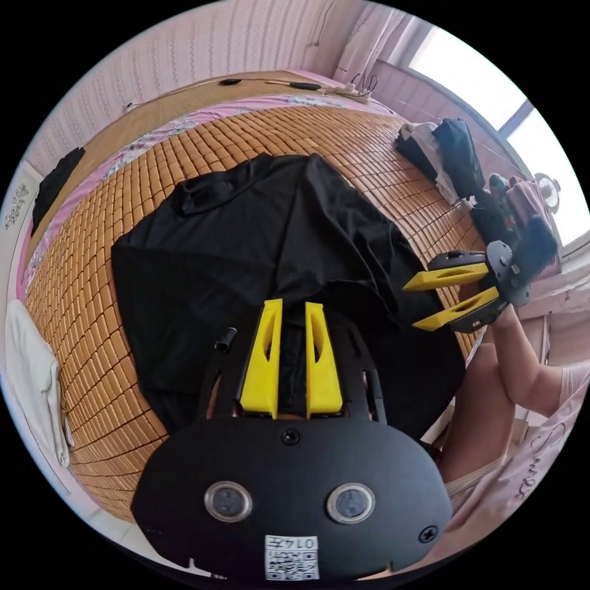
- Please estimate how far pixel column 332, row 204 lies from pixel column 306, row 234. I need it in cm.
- 7.6 cm.
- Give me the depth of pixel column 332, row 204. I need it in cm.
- 24.8 cm.
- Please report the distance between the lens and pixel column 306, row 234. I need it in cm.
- 23.0 cm.
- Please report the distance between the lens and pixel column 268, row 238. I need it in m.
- 0.221 m.
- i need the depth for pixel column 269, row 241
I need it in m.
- 0.220 m.
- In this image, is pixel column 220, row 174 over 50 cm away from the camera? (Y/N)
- N.
